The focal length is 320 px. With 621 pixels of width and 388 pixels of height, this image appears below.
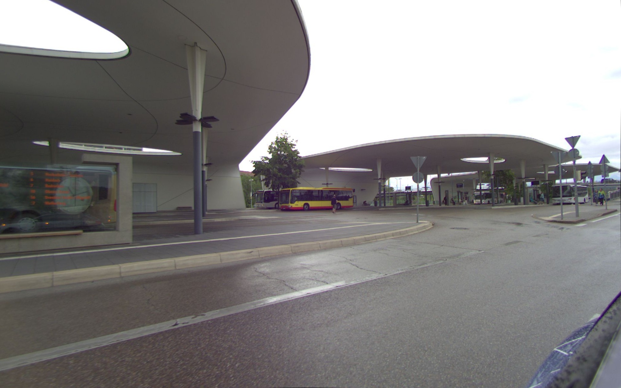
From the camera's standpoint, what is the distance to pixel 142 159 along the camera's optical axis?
41.1m

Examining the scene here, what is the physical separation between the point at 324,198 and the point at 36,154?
110ft

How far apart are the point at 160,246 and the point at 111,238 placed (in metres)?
1.70

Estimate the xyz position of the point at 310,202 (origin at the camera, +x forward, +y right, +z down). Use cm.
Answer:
(4244, 63, 150)

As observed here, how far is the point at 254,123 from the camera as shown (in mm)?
25210

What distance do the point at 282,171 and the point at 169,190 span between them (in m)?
16.7

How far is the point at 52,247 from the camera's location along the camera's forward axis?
8312mm

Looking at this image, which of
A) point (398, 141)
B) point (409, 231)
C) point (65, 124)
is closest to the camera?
point (409, 231)

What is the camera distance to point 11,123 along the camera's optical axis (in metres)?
22.6

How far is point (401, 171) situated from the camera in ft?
208

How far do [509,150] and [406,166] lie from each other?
56.7 feet

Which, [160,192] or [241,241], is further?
[160,192]

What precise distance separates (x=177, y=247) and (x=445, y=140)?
33132mm

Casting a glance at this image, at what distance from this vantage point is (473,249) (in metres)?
8.78

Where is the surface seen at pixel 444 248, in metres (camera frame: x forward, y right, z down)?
(8.93, 3.85, 1.56)

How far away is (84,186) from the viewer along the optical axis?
14950mm

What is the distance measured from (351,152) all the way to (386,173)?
28.2 metres

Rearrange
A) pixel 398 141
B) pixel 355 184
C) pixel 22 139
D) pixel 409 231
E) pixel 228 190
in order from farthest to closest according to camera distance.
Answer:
pixel 355 184 → pixel 228 190 → pixel 398 141 → pixel 22 139 → pixel 409 231

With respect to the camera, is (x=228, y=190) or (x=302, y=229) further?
(x=228, y=190)

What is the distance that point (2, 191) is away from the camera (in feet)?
43.4

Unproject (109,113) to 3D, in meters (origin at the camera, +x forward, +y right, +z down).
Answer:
(20.97, -12.86, -4.82)

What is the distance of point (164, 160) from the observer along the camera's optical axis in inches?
1660

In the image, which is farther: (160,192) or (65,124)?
(160,192)
